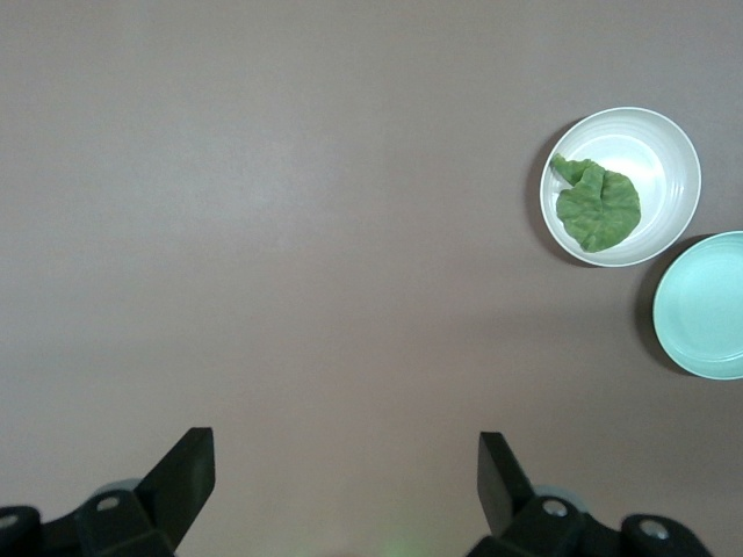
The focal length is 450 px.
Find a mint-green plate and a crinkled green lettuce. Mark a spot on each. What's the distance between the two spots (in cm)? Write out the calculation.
Mint-green plate: at (698, 306), depth ≈ 59.6 cm
Crinkled green lettuce: at (599, 214), depth ≈ 57.9 cm
Difference across the image ≈ 18.7 cm
Depth difference = 59.6 - 57.9 = 1.7 cm
Distance = √(difference across the image² + depth difference²) = √(18.7² + 1.7²) = 18.8 cm
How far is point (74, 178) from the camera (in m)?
0.62
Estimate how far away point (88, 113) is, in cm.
60.4
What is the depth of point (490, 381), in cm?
63.7
